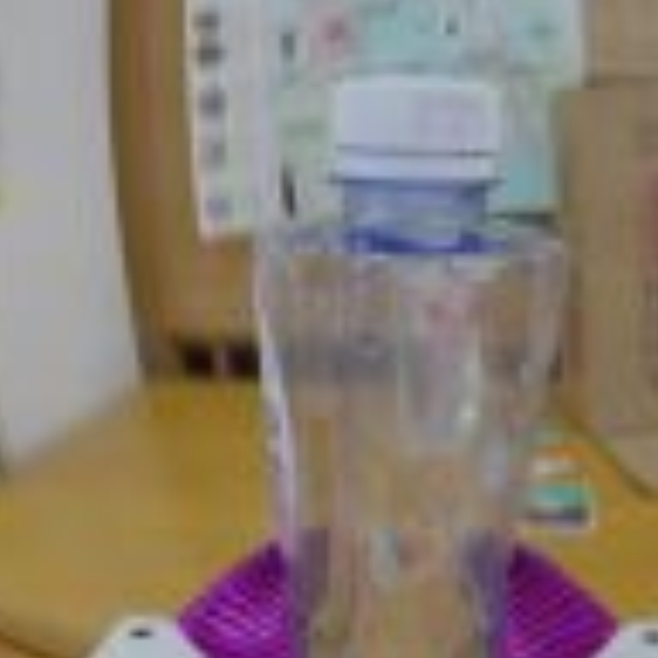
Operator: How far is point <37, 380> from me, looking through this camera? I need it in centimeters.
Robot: 58.6 cm
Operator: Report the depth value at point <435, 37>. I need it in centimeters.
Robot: 62.1 cm
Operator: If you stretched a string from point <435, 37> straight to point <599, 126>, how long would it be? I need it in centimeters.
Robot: 29.0 cm
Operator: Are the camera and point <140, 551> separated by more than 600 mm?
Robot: No
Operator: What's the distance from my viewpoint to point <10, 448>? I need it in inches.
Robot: 21.3 in
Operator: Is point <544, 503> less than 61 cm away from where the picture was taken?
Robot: Yes
